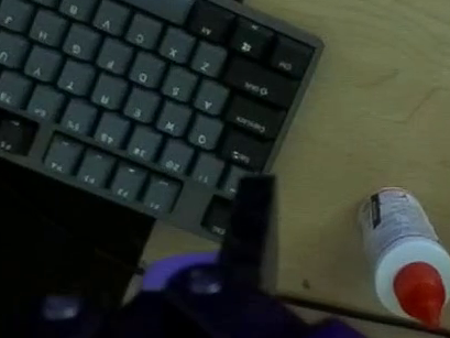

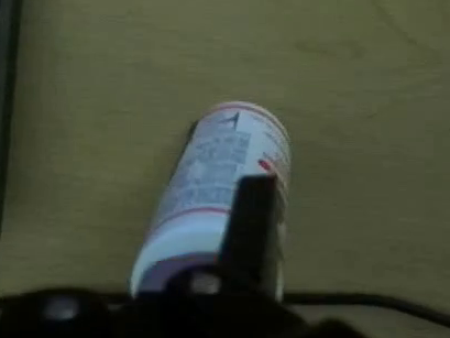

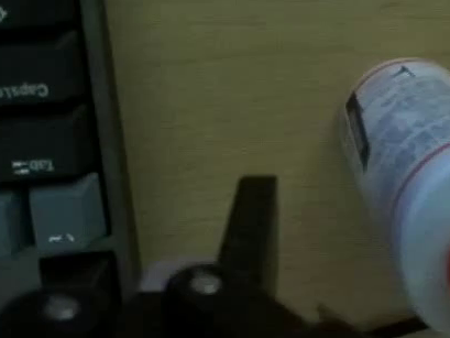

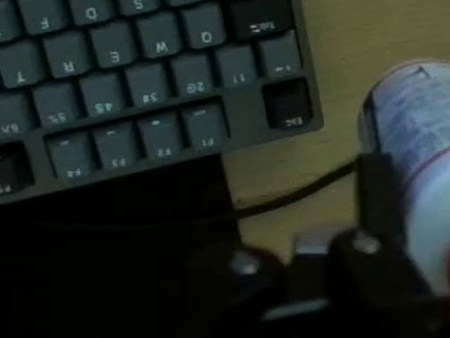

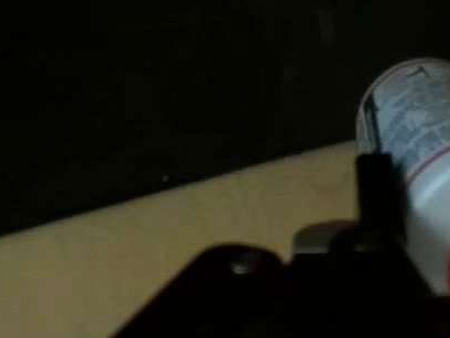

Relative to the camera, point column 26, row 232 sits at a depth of 0.371 metres.
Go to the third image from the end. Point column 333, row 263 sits 0.265 metres from the camera.
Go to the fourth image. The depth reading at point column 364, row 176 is 0.153 metres.
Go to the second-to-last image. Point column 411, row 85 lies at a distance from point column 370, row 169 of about 0.068 metres.
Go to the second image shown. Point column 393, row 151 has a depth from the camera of 0.319 metres.
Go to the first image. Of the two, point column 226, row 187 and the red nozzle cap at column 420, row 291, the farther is point column 226, row 187.
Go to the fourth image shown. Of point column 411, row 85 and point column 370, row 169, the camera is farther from point column 411, row 85.
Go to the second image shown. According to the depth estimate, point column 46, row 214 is 0.348 metres from the camera.
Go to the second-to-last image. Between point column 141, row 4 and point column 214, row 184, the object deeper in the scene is point column 214, row 184.
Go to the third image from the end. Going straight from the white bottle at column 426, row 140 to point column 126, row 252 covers 0.103 metres.
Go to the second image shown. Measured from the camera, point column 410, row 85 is 0.307 metres away.
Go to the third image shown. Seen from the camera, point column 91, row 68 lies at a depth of 0.224 metres.
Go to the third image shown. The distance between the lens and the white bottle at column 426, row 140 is 0.167 metres.
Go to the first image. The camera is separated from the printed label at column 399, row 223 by 0.432 metres.
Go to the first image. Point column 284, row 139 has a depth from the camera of 0.497 metres.
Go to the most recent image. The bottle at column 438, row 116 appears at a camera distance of 0.163 metres.
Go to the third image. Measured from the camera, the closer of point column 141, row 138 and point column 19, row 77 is point column 19, row 77.
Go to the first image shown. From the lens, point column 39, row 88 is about 0.465 metres away.
